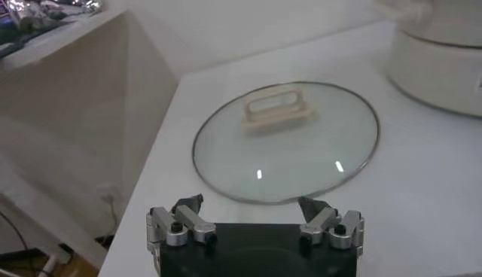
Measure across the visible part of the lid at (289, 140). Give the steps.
True span ≈ 27.2 cm
Opposite edges: (193, 164), (376, 119)
Span in the image = √((376 − 193)² + (164 − 119)²) = 188 px
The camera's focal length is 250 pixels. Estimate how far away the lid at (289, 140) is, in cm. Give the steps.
Distance = focal length × true span ÷ span in the image = 250 × 27.2 ÷ 188 = 36.2 cm
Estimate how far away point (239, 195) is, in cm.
30.9
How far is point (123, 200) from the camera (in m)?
1.042
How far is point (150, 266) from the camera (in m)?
0.266
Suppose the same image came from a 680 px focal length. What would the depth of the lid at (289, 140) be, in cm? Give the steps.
Distance = focal length × true span ÷ span in the image = 680 × 27.2 ÷ 188 = 98.4 cm
